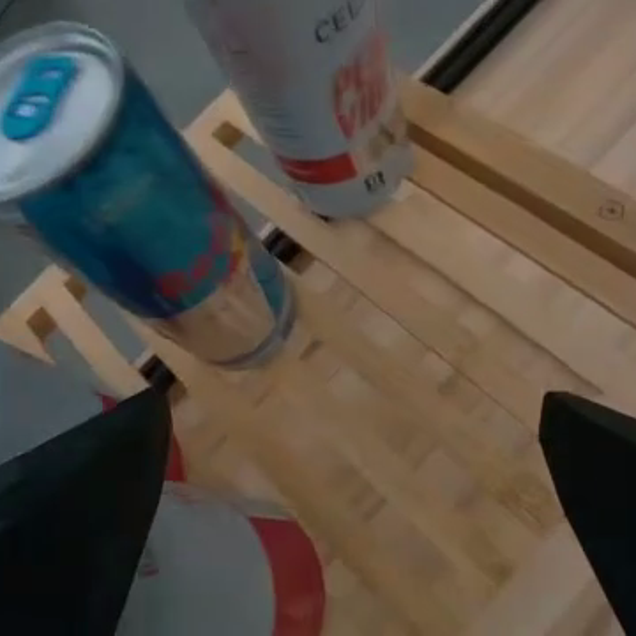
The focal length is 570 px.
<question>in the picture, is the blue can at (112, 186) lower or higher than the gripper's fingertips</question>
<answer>higher</answer>
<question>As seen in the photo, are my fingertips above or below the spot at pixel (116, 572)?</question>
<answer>above</answer>
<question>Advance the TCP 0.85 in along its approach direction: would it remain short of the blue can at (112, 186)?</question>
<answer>yes</answer>
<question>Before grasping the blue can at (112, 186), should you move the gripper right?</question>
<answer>no</answer>
